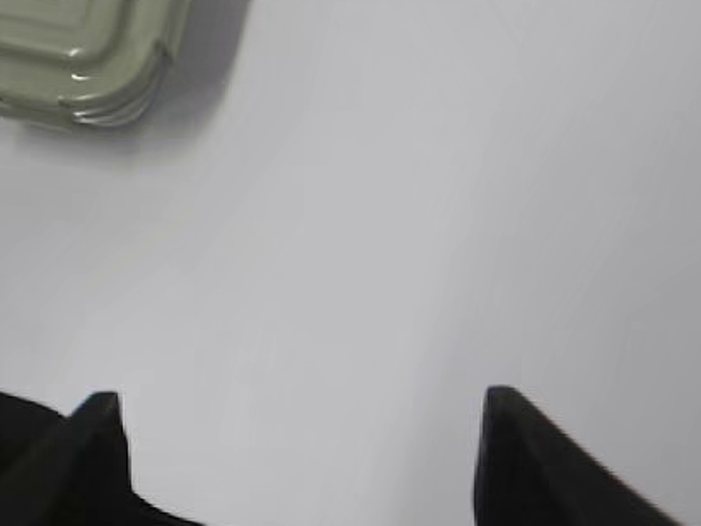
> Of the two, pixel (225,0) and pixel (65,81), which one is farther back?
It's pixel (225,0).
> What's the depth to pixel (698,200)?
About 32.8 cm from the camera.
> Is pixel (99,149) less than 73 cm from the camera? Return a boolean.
True
